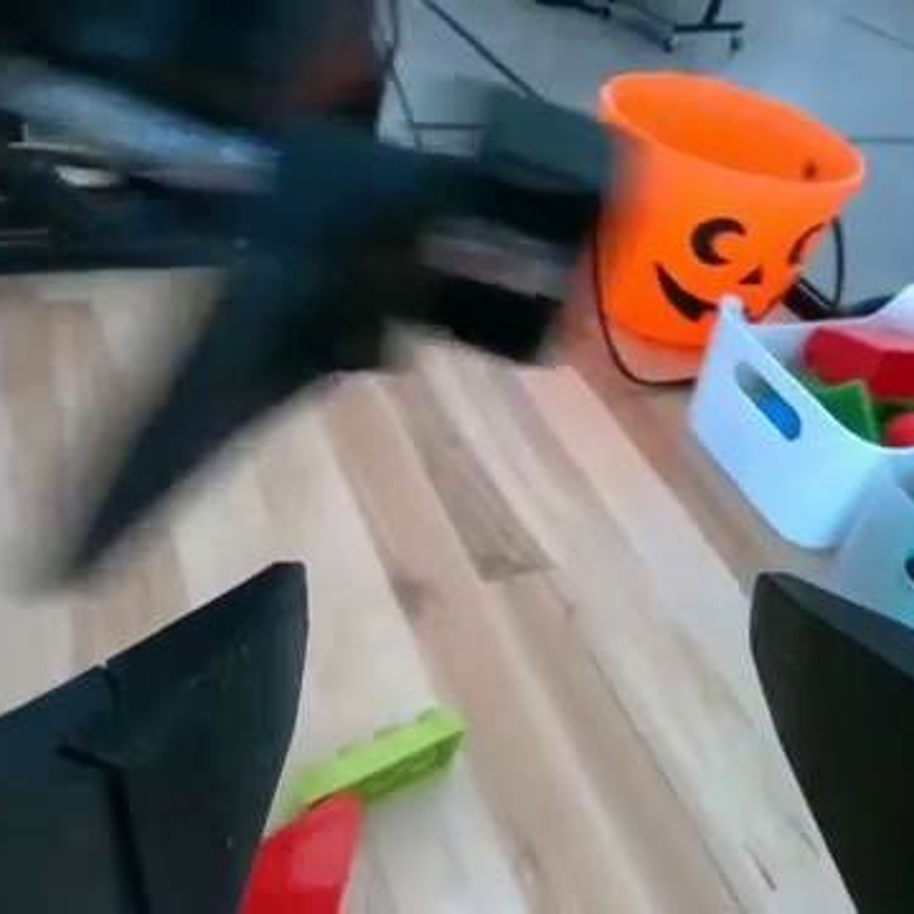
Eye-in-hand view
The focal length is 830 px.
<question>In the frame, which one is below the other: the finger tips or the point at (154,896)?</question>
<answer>The point at (154,896) appears below the finger tips in the frame.</answer>
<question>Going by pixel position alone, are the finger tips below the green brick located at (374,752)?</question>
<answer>No.</answer>
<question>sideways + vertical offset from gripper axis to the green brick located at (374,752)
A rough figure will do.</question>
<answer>To line the gripper up with the green brick located at (374,752) in its own frame, it should move 0.04 meters left and 0.14 meters down.</answer>
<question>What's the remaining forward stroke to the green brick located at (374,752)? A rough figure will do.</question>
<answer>The green brick located at (374,752) is 0.14 meters ahead.</answer>
